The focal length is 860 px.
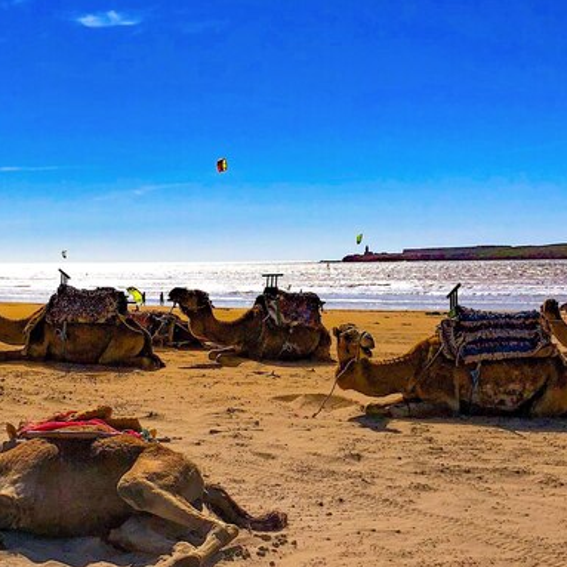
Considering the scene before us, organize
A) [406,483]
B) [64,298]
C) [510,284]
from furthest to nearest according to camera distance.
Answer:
[510,284]
[64,298]
[406,483]

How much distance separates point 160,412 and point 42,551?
4877mm

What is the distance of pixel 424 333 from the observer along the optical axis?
23039mm

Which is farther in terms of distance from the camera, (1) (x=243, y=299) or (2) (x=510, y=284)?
(2) (x=510, y=284)

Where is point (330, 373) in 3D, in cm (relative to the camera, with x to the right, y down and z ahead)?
(78, 150, 1412)

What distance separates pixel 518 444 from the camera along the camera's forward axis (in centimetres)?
872

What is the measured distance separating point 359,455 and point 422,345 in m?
3.01

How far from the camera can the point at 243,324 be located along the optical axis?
16155 millimetres

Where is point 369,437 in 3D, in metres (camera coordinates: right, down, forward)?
(0.89, 1.61, 8.89)

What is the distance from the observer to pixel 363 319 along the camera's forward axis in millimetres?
29873

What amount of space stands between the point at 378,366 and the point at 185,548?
587cm

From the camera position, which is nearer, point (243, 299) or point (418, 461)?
point (418, 461)

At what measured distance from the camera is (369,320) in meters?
29.1

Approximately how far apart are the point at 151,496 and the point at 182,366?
9.94m

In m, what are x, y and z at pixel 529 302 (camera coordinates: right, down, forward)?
(11.80, 0.96, 41.80)

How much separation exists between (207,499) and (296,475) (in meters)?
1.57

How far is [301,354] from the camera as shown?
1579 cm

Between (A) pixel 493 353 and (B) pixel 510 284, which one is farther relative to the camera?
(B) pixel 510 284

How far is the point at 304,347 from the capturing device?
15797 millimetres

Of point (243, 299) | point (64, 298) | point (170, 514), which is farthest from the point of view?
point (243, 299)

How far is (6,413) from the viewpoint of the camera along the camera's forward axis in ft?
31.4

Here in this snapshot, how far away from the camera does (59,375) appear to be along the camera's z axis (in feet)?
43.1

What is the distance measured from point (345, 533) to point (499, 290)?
5098cm
